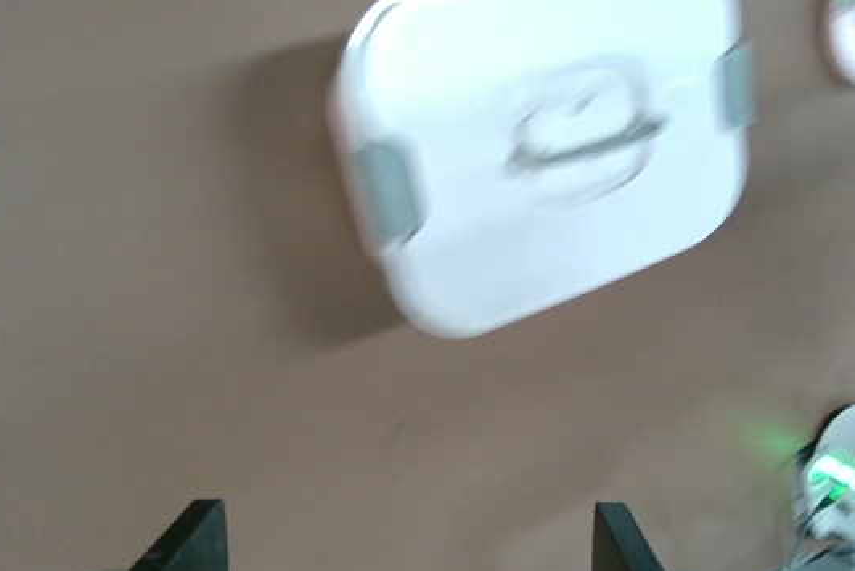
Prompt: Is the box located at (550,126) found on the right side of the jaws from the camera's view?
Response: Yes

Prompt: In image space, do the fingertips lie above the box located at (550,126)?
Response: No

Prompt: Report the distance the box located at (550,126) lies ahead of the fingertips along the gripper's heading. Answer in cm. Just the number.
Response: 30

